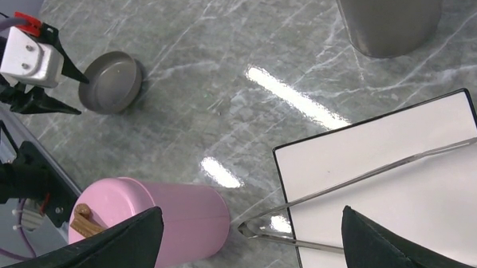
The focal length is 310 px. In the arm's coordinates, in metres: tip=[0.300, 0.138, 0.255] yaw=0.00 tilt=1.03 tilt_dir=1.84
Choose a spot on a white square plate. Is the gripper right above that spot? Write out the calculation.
White square plate: at (442, 201)
Where the gripper would land: (343, 209)
Error right in the image ~ 0.102 m
Error up in the image ~ 0.008 m
Image right, in the arm's axes = (cos(yaw), sin(yaw)) = (cos(0.00), sin(0.00)) = (1.000, 0.000)
Image up, in the arm's axes = (-sin(yaw), cos(yaw)) = (0.000, 1.000)
Move = error right * image right + error up * image up = 0.102 * (1.000, 0.000) + 0.008 * (0.000, 1.000) = (0.102, 0.008) m
New position = tip + move = (0.300, 0.138) + (0.102, 0.008) = (0.402, 0.146) m
Distance to move = sqrt(0.102**2 + 0.008**2) = 0.102 m
Lined up (within 0.02 m)? 0.102 >= 0.02, so no
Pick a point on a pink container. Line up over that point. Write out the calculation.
Pink container: at (195, 211)
Where the gripper would land: (343, 209)
Error right in the image ~ -0.155 m
Error up in the image ~ -0.002 m
Image right, in the arm's axes = (cos(yaw), sin(yaw)) = (cos(0.00), sin(0.00)) = (1.000, 0.000)
Image up, in the arm's axes = (-sin(yaw), cos(yaw)) = (0.000, 1.000)
Move = error right * image right + error up * image up = -0.155 * (1.000, 0.000) + (-0.002) * (0.000, 1.000) = (-0.155, -0.002) m
New position = tip + move = (0.300, 0.138) + (-0.155, -0.002) = (0.145, 0.136) m
Distance to move = sqrt((-0.155)**2 + (-0.002)**2) = 0.155 m
Lined up before the move (within 0.02 m)? 0.155 >= 0.02, so no
